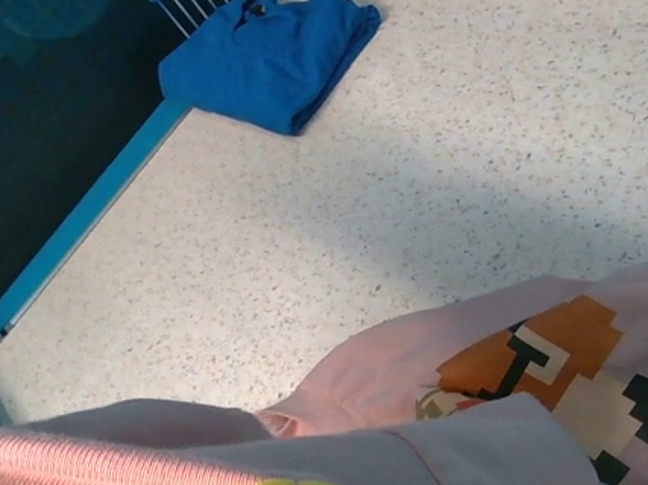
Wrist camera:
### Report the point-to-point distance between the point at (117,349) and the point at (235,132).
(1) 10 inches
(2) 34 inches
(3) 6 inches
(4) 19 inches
1

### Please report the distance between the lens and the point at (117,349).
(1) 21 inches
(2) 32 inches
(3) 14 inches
1

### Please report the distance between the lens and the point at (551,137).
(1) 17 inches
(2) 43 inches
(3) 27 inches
1

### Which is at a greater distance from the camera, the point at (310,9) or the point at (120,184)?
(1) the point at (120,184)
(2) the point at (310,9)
1

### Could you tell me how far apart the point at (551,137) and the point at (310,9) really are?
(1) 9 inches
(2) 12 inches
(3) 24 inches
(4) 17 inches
2

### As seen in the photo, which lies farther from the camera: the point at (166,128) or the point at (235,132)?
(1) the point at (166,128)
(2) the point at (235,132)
1

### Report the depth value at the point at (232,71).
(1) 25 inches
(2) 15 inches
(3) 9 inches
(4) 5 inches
1

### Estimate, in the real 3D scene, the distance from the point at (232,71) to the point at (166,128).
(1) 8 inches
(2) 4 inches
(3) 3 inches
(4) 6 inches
4

